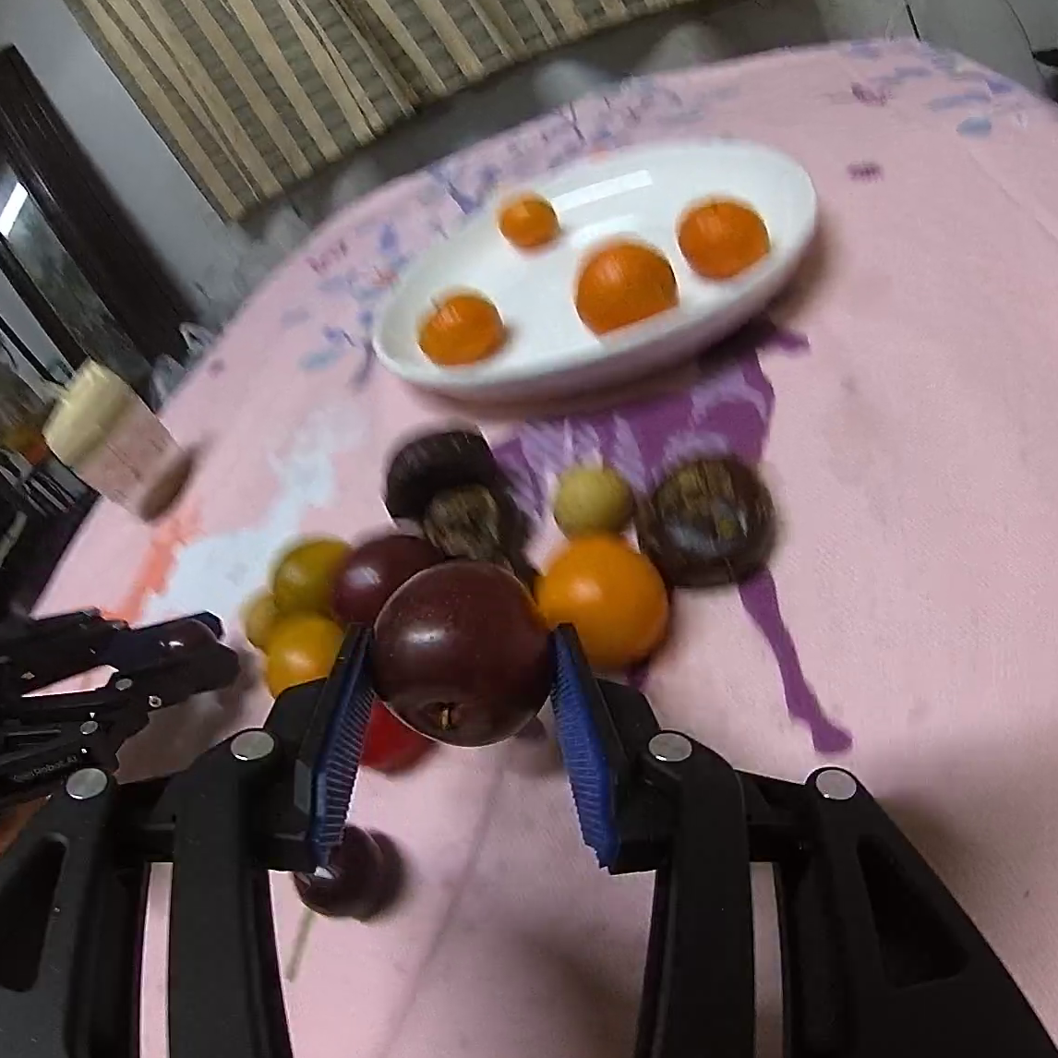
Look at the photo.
Operator: Measure the mandarin at pixel <626, 282> to the white plate at pixel <636, 194>, straight line. Roughly is fine. Write numbers in words.
Robot: seven inches
Operator: Depth-wise, which is further back, the dark brown round fruit at pixel <462, 665> or the orange at pixel <600, 585>?
Robot: the orange
Operator: Planning a pinch grasp: is the dark brown round fruit at pixel <462, 665> narrower than the 3.1 inches finger gap?
Robot: yes
Operator: Work out which of the white plate and the mandarin at pixel <626, 282> is closer to the camera.
Robot: the mandarin
